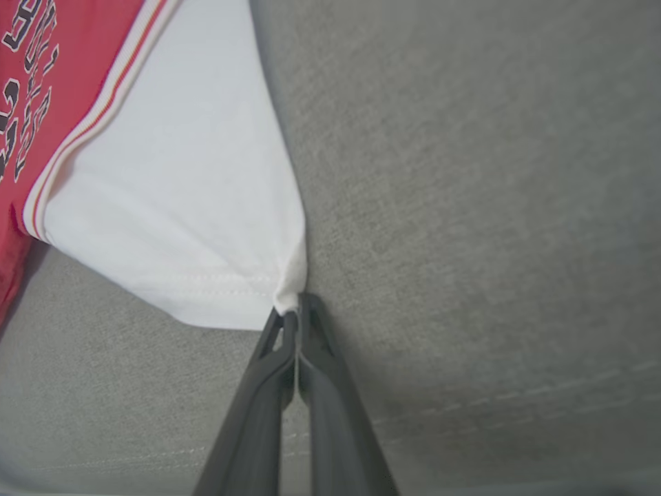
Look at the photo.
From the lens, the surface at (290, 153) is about 4 inches away.
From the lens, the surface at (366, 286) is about 4 inches away.
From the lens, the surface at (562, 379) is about 3 inches away.
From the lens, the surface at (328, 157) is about 4 inches away.
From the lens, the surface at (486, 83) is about 3 inches away.
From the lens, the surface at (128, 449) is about 6 inches away.
